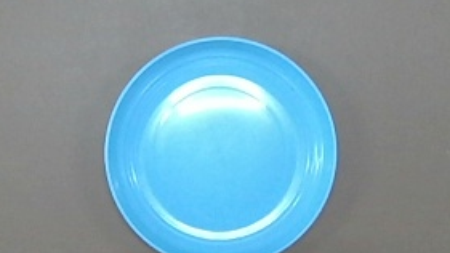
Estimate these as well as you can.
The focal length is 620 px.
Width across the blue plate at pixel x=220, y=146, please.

I'd put it at 7.7 inches.

